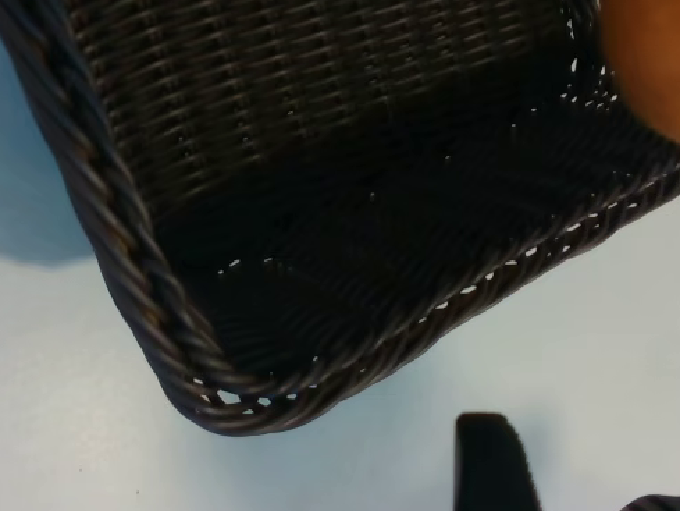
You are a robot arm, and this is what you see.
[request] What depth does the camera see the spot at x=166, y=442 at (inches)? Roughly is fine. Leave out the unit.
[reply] 12
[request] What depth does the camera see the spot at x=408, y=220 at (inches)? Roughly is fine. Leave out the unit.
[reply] 12
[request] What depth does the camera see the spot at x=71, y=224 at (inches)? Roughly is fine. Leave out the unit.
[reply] 11
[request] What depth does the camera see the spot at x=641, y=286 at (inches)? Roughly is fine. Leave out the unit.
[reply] 18
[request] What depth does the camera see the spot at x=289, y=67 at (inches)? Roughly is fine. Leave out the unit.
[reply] 12
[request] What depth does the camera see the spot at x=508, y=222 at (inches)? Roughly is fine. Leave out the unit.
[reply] 11
